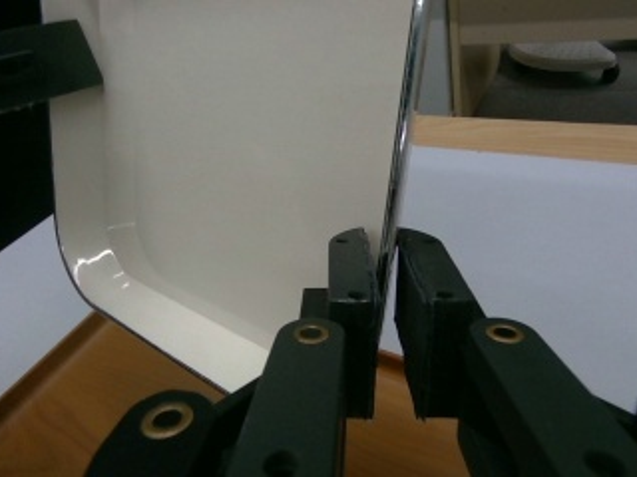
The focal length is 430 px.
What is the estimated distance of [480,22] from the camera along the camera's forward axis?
123.3cm

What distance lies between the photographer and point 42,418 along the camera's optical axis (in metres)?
0.27

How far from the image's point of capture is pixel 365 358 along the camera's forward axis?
0.251 ft

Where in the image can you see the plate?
[221,150]

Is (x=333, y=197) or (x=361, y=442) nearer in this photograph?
(x=333, y=197)

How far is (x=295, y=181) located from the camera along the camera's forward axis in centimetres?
13.4

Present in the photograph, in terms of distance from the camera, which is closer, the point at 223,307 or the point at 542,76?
the point at 223,307

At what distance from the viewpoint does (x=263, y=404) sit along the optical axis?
0.05 m

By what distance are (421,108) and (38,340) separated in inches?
55.58

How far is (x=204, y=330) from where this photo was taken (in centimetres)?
17.5

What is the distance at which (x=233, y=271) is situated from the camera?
169 mm

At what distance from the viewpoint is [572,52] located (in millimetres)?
1536

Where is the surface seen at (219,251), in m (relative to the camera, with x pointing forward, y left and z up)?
(0.172, 0.038, -0.005)

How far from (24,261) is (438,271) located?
0.45 m

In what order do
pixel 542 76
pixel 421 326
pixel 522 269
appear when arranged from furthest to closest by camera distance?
pixel 542 76 > pixel 522 269 > pixel 421 326

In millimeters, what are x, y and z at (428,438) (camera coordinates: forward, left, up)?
(204, -53, -96)

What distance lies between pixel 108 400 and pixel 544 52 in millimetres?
1827

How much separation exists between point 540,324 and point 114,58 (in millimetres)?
249
